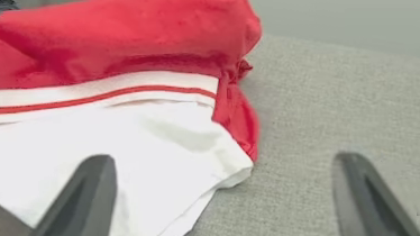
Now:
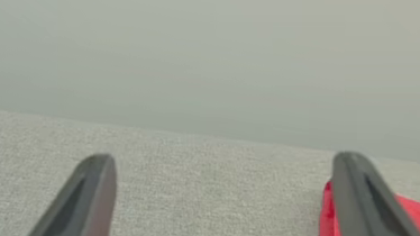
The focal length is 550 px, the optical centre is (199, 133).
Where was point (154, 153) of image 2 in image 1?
[415, 76]
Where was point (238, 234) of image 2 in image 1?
out of view
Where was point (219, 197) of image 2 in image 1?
out of view
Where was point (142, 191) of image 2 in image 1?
[412, 111]
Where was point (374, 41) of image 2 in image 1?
out of view
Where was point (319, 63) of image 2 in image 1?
out of view
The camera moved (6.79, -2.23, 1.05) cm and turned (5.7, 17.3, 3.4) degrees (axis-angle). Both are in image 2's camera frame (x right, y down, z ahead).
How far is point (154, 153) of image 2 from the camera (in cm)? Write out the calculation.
Match in image 1: (415, 76)
Lens distortion: small
With the camera's turn undone = (415, 76) rotated by (-5.7, -17.3, -3.4) degrees = (236, 126)
Disparity in x = 236 - 154 = 82 px
Pixels from centre = 236 - 199 = 37 px
Depth = (focal length * move right - pixels from centre * move ahead) / disparity = (550 * 6.79 - 37 * 1.05) / 82 = (3734.5 - 38.85) / 82 = 3695.65 / 82 = 45.1 cm
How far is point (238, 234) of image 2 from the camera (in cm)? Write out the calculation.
Match in image 1: out of view, so can't triangulate
Estimated depth: about 35.9 cm
